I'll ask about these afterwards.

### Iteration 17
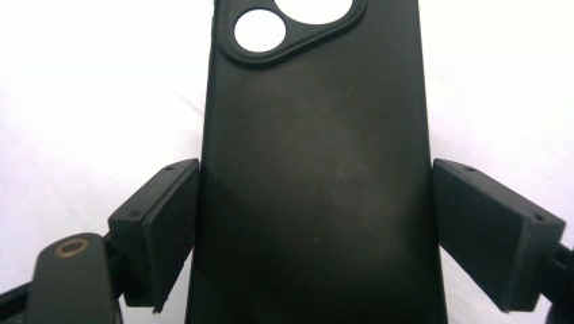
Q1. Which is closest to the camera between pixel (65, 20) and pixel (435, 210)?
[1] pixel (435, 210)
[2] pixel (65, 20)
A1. 1


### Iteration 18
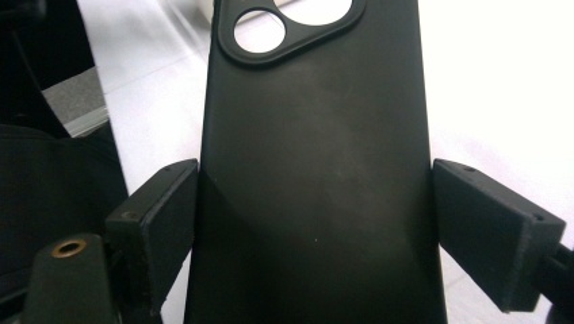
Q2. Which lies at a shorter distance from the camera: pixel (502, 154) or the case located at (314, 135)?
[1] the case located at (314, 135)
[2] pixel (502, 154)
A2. 1

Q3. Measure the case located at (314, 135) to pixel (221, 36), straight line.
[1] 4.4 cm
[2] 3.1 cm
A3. 1

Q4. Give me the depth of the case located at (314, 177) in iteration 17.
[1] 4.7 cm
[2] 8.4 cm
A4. 2

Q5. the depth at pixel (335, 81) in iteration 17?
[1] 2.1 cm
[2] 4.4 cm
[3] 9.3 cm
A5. 3


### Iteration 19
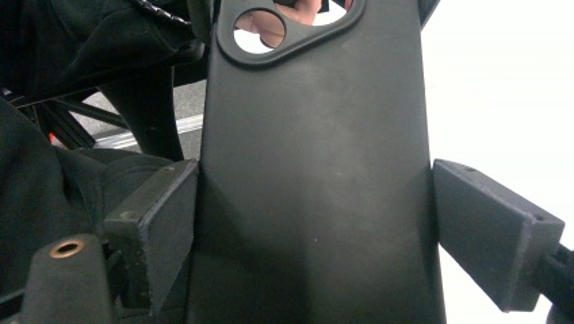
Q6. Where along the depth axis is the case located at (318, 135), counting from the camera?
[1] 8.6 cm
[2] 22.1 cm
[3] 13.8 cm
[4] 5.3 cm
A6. 1

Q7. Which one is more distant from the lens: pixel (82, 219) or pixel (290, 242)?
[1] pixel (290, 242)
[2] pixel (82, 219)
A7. 2

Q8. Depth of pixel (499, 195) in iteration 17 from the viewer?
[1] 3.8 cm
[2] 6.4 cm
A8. 2


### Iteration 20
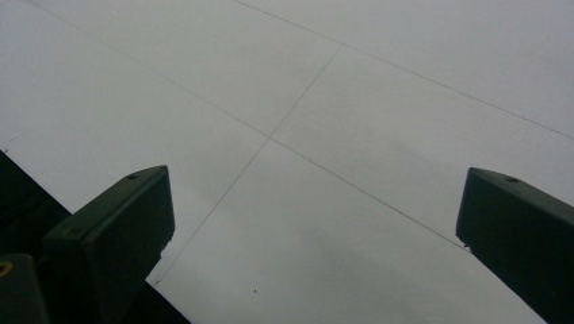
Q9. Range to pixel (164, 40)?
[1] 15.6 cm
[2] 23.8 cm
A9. 2

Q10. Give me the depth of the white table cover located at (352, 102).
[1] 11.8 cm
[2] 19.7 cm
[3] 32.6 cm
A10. 2

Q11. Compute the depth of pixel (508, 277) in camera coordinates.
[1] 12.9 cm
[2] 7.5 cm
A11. 2

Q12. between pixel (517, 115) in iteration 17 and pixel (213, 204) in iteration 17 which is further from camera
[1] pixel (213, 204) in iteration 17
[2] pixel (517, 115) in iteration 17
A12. 2

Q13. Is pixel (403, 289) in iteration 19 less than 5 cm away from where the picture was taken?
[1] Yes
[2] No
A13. 2

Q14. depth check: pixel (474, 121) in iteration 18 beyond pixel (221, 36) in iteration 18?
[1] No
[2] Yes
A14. 2

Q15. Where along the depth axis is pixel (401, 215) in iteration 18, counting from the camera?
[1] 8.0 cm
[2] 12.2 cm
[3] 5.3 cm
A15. 1

